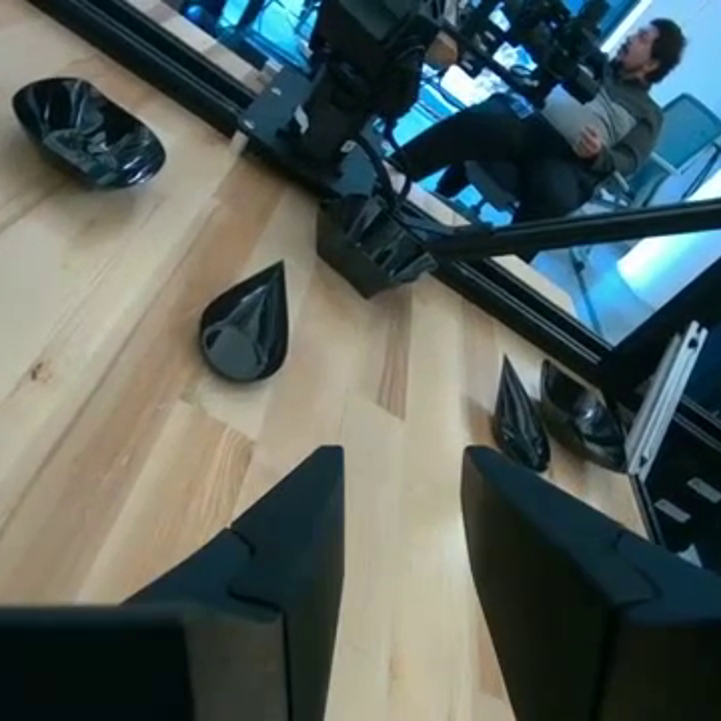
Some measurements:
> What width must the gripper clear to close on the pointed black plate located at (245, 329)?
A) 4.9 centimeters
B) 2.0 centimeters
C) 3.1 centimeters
A
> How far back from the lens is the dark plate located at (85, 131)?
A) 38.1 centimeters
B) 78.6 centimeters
A
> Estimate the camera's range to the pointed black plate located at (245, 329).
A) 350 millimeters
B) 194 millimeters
A
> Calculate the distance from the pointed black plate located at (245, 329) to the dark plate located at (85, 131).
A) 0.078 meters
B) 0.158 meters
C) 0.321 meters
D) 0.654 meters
B
